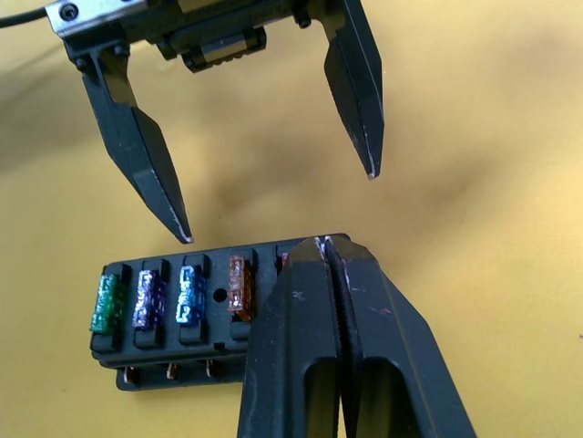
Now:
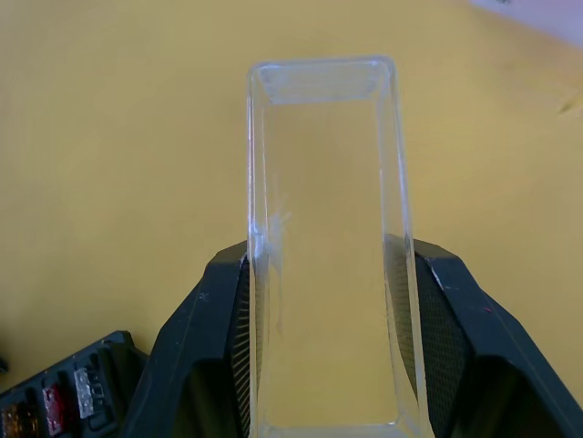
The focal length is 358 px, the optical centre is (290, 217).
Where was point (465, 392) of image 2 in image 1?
on the gripper
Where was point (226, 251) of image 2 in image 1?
on the gripper
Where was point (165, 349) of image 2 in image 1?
on the gripper
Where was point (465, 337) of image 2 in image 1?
on the gripper
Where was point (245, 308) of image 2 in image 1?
on the gripper
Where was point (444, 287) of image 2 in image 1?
on the gripper
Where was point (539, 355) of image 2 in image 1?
on the gripper
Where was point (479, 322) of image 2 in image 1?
on the gripper
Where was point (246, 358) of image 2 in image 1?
on the gripper
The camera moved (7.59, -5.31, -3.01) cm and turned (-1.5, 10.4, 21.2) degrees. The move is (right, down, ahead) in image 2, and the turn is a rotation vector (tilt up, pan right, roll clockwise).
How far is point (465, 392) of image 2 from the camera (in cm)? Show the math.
In image 1: it moves with the camera, so can't triangulate
Depth by eye ≈ 6.2 cm
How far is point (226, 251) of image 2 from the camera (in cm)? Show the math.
In image 1: it moves with the camera, so can't triangulate
Depth by eye ≈ 8.5 cm
